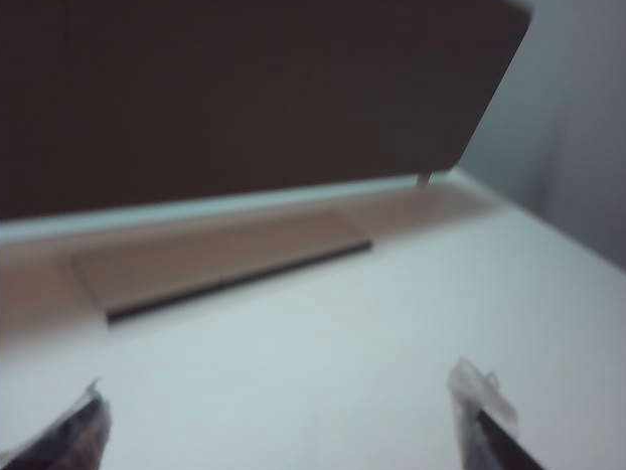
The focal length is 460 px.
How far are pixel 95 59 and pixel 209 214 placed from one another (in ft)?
0.769

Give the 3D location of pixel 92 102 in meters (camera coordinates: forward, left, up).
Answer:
(0.409, 0.194, 0.117)

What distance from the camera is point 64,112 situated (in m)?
0.400

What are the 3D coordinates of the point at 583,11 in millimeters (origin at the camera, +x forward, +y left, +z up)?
(873, -523, 432)

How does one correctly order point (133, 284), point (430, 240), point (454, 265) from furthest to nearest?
1. point (430, 240)
2. point (454, 265)
3. point (133, 284)

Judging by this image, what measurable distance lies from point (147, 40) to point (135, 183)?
14.7cm

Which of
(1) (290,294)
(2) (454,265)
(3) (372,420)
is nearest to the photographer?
(3) (372,420)

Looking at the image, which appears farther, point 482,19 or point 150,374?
point 482,19

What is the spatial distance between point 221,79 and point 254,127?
80mm

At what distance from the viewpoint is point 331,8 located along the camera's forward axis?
520 millimetres

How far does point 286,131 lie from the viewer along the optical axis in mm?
588

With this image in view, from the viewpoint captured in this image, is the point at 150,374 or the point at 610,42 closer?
the point at 150,374

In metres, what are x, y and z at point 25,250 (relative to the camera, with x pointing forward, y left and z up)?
(0.435, 0.268, -0.014)

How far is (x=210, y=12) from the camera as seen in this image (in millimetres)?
431

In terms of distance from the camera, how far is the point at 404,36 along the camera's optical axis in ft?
2.066

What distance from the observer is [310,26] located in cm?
51.5

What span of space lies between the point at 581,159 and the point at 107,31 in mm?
913

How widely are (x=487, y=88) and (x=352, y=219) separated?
40.0 cm

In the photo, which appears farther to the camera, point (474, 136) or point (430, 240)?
point (474, 136)

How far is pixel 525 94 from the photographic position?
38.49 inches

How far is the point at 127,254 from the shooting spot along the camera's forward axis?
0.475 metres

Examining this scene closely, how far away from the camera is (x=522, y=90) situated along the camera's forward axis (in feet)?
3.217

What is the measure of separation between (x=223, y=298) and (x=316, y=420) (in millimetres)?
155
